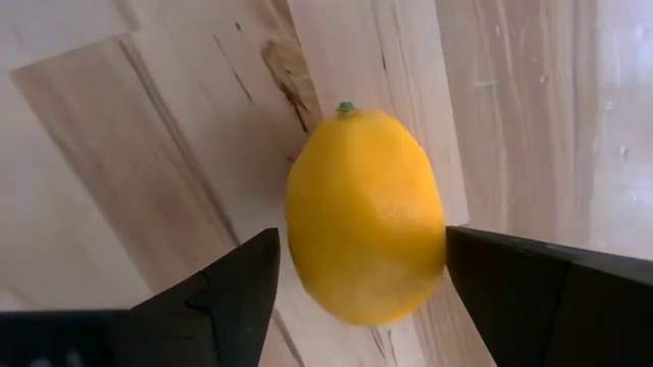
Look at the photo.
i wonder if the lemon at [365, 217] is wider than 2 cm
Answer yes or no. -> yes
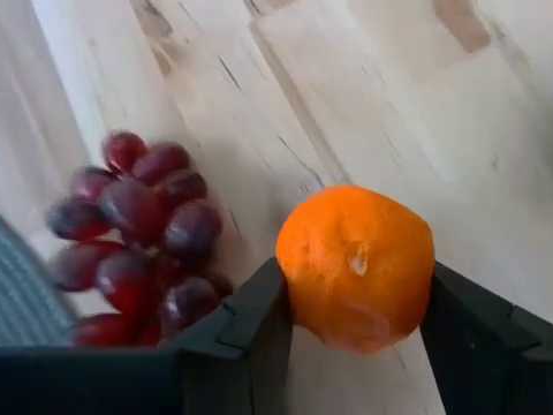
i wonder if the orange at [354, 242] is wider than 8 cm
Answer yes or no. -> no
